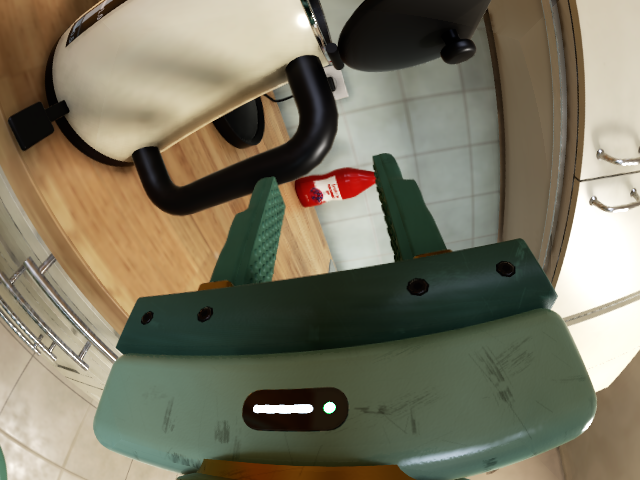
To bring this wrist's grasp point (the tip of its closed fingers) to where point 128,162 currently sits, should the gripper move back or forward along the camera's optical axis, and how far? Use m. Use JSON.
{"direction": "forward", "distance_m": 0.056}

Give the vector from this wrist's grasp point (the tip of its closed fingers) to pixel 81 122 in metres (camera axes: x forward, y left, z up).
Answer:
(-0.002, 0.171, 0.052)

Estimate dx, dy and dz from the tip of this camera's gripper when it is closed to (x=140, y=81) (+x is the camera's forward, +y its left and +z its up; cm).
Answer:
(-1.2, 11.3, 6.6)

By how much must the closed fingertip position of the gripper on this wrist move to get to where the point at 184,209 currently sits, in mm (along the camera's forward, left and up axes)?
(43, 99, -9)

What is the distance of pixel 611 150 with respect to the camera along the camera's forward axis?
0.31 m

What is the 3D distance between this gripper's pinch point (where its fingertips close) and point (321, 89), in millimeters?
58

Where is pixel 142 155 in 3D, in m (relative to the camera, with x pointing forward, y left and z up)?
(0.192, 0.136, 0.065)

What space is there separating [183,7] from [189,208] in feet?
0.43

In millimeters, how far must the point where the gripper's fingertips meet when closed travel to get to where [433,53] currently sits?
129

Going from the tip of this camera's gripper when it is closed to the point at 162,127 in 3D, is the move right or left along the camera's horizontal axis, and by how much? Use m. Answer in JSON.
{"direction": "left", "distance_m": 0.115}

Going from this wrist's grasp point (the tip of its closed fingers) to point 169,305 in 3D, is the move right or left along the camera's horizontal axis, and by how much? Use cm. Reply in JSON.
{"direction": "left", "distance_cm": 4.5}

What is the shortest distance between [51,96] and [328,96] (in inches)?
7.93

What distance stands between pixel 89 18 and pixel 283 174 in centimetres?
18.3

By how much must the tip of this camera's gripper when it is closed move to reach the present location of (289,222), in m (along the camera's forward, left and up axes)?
(0.465, 0.067, 0.007)

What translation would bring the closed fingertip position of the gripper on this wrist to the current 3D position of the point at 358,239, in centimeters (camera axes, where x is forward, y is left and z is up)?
(73.3, -11.2, -2.9)

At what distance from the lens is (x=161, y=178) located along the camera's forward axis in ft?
0.65

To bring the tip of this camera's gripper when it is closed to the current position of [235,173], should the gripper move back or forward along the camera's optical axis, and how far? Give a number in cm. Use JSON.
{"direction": "forward", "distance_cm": 2.6}

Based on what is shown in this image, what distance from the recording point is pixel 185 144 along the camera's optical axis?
311 mm

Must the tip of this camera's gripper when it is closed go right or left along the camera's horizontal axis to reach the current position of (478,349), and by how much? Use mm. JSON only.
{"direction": "right", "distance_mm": 24}

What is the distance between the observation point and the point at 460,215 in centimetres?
79.2
